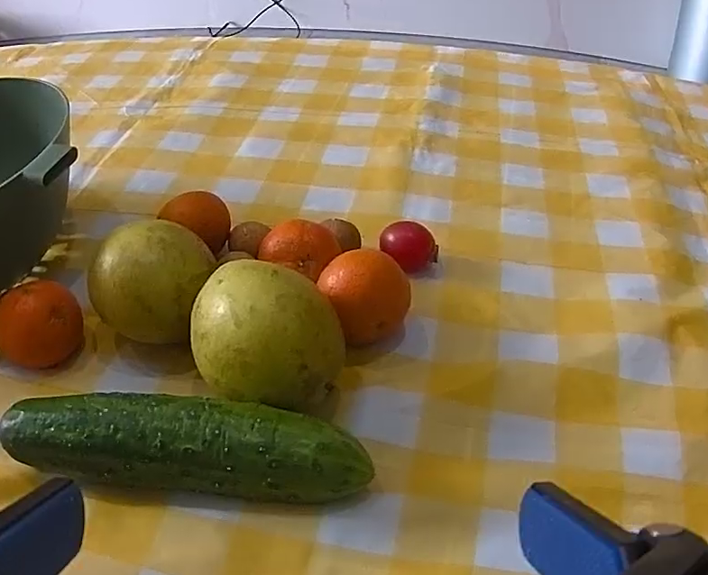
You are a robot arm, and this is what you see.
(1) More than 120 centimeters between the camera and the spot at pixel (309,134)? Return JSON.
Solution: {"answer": false}
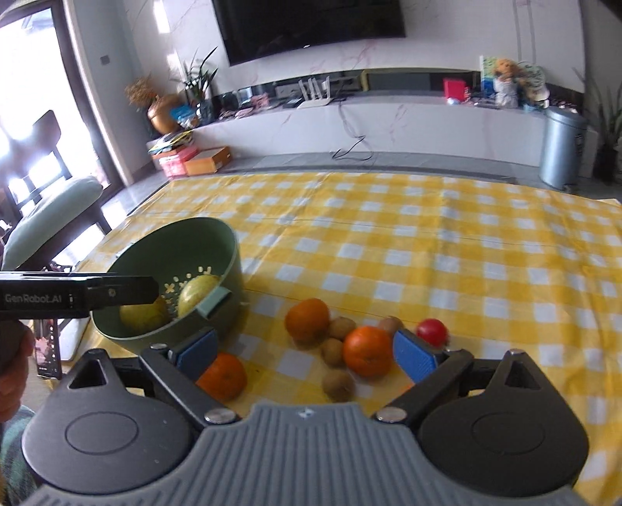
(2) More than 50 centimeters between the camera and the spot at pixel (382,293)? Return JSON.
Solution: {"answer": false}
